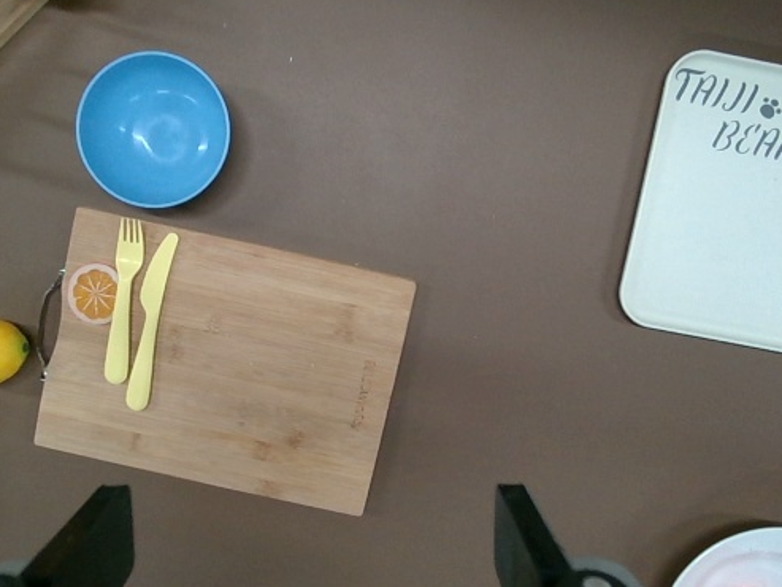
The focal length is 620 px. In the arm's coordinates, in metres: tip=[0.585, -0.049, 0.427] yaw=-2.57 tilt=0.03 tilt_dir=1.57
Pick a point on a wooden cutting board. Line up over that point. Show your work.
Wooden cutting board: at (279, 349)
Going straight down, the gripper lands at: (350, 282)
Error right in the image ~ -0.068 m
Error up in the image ~ -0.063 m
Image right, in the arm's axes = (cos(yaw), sin(yaw)) = (cos(-2.57), sin(-2.57)) = (-0.841, -0.541)
Image up, in the arm's axes = (-sin(yaw), cos(yaw)) = (0.541, -0.841)
Move = error right * image right + error up * image up = -0.068 * (-0.841, -0.541) + (-0.063) * (0.541, -0.841) = (0.023, 0.090) m
New position = tip + move = (0.585, -0.049) + (0.023, 0.090) = (0.608, 0.041) m
Length of the move = sqrt(0.023**2 + 0.090**2) = 0.093 m
Lined up before moving (within 0.02 m)? 0.093 >= 0.02, so no
